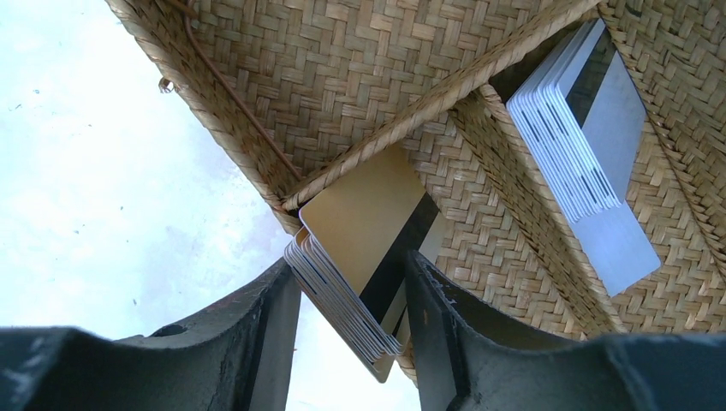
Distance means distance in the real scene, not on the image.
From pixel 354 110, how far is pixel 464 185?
0.220ft

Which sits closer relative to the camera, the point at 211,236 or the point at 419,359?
the point at 419,359

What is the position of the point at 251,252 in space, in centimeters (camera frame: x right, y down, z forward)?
(-6.0, 2.4, 19.9)

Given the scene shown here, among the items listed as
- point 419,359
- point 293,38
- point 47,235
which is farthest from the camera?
point 47,235

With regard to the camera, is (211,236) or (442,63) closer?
(442,63)

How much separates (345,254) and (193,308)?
12.3 centimetres

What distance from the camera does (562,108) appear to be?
118 millimetres

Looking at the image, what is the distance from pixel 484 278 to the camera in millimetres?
201

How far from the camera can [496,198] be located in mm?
190

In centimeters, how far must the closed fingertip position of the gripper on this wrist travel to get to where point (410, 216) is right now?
3.4

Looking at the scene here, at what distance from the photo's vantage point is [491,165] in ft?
0.557

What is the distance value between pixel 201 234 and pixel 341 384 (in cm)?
11.9

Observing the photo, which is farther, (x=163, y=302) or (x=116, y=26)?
(x=163, y=302)

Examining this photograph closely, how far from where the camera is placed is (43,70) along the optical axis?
174 millimetres

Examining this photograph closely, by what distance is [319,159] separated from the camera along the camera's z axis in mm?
184

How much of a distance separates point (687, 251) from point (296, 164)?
214 millimetres

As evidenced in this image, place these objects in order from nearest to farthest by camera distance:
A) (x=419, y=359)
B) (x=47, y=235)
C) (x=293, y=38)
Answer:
(x=419, y=359)
(x=293, y=38)
(x=47, y=235)

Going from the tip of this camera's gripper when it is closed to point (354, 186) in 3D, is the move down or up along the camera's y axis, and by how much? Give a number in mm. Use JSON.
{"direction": "up", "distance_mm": 29}

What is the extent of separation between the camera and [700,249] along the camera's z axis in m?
0.198

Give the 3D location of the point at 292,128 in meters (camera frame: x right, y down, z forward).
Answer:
(-0.034, -0.039, 0.180)

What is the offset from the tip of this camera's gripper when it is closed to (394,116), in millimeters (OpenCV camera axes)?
(19, -64, 29)

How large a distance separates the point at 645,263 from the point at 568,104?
4.62 inches

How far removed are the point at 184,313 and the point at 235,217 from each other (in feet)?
0.210

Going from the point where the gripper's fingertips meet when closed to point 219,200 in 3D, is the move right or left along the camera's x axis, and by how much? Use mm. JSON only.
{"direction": "left", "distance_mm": 71}

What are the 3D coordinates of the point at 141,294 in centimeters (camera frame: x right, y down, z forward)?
(-12.2, 4.8, 20.2)

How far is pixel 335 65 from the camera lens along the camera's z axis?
0.174 m

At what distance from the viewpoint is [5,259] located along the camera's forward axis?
0.638 ft
